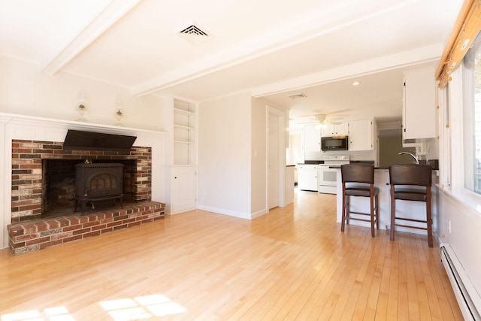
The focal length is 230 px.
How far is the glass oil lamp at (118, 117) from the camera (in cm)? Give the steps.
Edge pixels: (119, 108), (117, 125)
Actual span ≈ 28.3 cm
Apparent span = √((119 - 117)² + (125 - 108)²) = 17 px
Depth = focal length · actual span / apparent span = 230 · 28.3 / 17 = 382.9 cm
